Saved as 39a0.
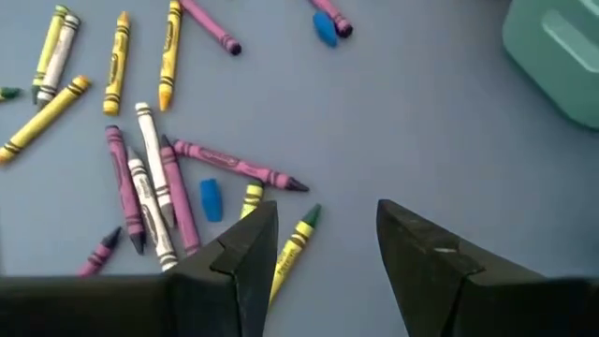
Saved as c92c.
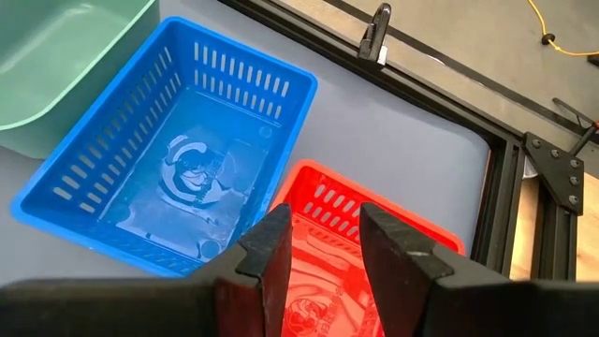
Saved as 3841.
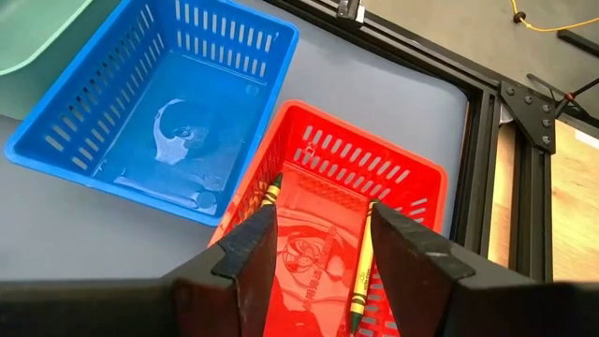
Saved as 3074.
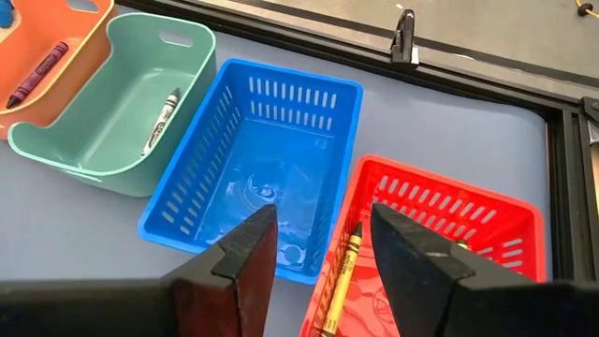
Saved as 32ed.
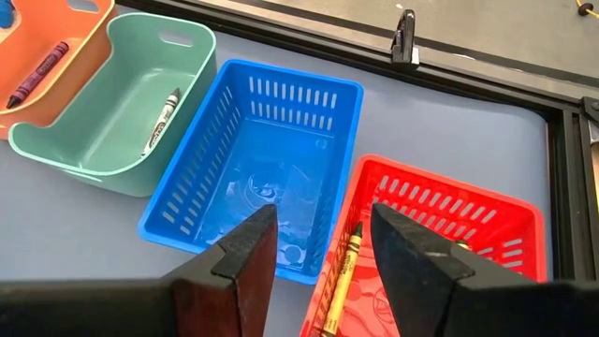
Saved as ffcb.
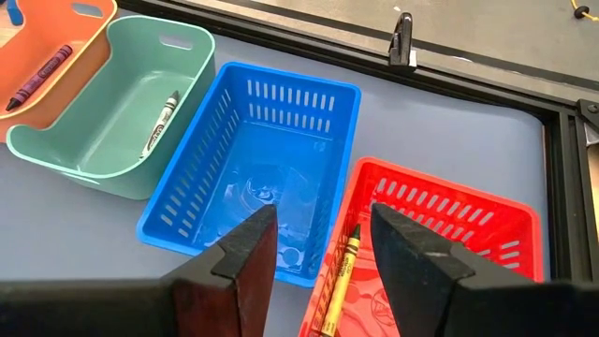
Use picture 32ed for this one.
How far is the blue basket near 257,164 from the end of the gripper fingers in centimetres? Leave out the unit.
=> 16
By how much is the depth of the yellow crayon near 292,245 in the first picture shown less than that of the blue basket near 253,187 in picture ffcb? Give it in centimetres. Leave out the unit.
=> 9
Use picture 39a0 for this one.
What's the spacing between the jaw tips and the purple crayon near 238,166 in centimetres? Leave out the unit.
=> 9
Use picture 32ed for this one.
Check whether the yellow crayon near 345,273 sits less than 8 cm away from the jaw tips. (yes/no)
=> No.
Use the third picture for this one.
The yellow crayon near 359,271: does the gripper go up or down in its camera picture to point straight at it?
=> down
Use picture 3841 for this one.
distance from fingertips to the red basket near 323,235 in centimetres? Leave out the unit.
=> 11
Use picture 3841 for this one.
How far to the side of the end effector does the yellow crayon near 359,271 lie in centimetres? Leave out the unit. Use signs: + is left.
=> -3
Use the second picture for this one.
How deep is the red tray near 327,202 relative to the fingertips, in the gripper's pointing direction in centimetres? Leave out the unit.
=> 8
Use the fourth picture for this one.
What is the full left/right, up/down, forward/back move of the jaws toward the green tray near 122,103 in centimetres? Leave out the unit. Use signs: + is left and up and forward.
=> [18, 1, 19]
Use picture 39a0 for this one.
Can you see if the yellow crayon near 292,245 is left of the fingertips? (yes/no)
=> Yes.
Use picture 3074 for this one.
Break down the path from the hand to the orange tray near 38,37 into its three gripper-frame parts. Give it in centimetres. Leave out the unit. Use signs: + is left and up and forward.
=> [27, 7, 24]
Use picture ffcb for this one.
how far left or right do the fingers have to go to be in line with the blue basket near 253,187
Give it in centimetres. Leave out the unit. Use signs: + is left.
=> 5
